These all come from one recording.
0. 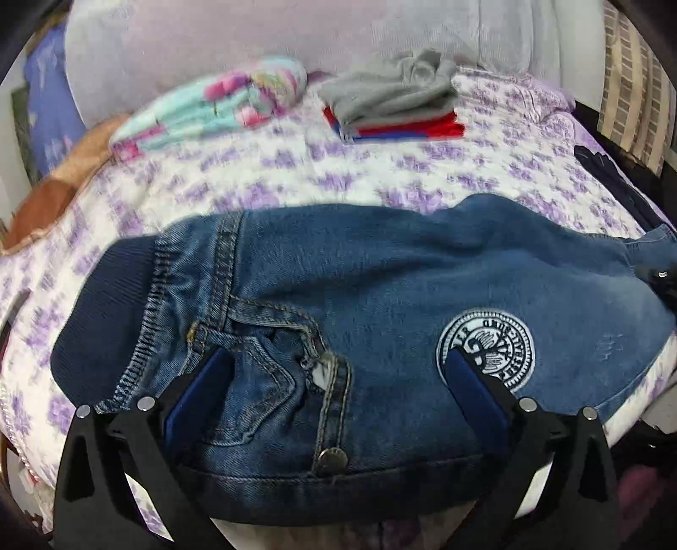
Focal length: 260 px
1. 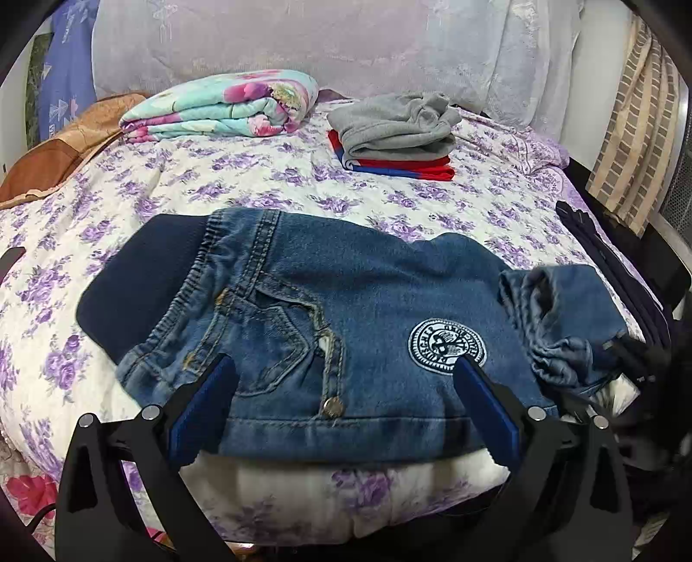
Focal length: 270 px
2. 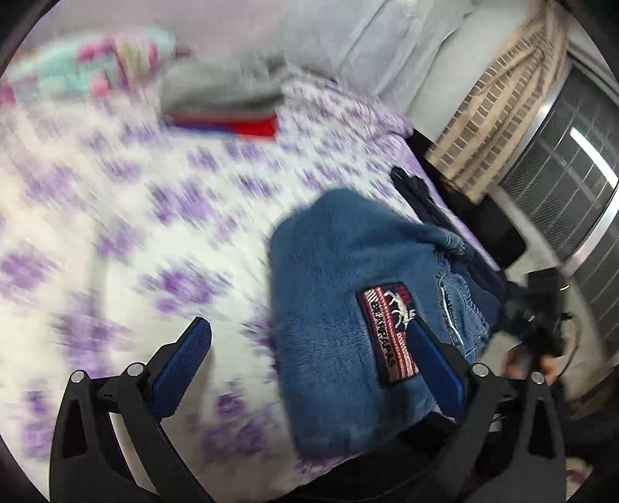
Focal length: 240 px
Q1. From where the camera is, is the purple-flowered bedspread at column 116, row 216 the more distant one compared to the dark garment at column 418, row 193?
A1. No

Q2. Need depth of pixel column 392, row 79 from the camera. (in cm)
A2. 78.6 cm

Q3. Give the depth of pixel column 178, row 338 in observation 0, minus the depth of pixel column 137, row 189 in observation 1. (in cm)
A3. -14.7 cm

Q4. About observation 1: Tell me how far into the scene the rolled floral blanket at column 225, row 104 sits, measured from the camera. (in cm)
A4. 40.5 cm

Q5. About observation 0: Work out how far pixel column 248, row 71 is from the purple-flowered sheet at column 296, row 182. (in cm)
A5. 37.8 cm

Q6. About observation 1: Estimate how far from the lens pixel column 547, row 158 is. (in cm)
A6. 67.1 cm

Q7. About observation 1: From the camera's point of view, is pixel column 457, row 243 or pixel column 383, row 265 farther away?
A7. Pixel column 457, row 243

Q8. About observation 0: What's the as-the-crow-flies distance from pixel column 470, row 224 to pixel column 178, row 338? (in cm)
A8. 17.4 cm

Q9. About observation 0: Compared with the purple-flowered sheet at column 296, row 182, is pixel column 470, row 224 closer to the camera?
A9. Yes

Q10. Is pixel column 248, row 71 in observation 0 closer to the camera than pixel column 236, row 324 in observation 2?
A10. No

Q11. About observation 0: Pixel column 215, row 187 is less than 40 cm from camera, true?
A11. Yes

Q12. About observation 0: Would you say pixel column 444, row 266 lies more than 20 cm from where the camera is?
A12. No

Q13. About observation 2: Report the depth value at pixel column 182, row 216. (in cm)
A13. 19.6 cm

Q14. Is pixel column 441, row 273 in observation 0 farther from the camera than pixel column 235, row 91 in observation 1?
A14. No

